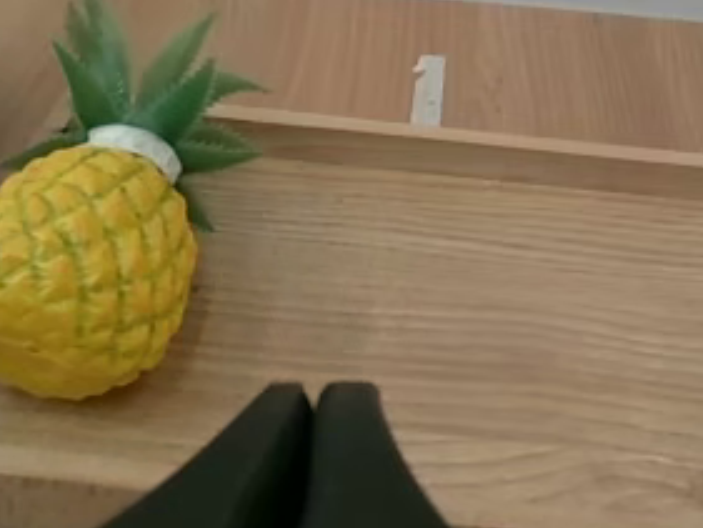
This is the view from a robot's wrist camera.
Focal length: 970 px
| est. distance the surface at [138, 311] to the yellow toy pineapple at [76, 266] | 0.019 meters. |
| camera distance difference the surface at [303, 168] vs the yellow toy pineapple at [76, 266] | 0.114 meters. |
| estimated depth of the wooden tray at [624, 354] | 0.284 meters. |
| 3D dist the surface at [68, 409] to the surface at [176, 309] | 0.042 meters. |
| the surface at [176, 309] depth from viewpoint | 0.256 meters. |
| more distant: the surface at [611, 444] or the surface at [559, 213] | The surface at [559, 213]. |
